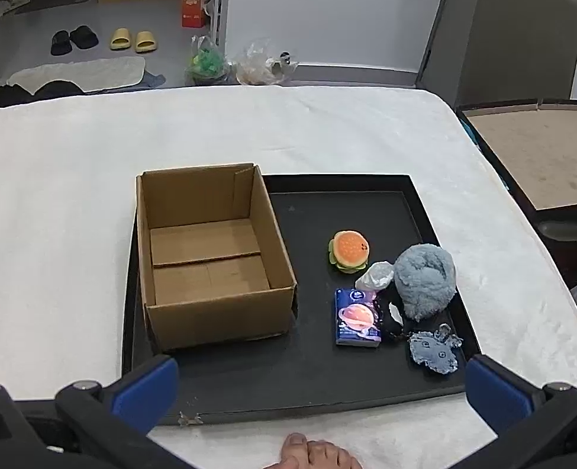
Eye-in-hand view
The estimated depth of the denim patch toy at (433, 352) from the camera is 0.471 m.
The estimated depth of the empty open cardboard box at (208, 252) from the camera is 0.545 m.
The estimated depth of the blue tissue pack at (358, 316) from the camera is 0.490 m.
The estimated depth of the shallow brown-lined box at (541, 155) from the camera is 0.812 m.
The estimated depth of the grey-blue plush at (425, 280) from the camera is 0.491 m.
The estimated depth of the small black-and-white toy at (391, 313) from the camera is 0.495 m.
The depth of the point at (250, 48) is 1.596 m.
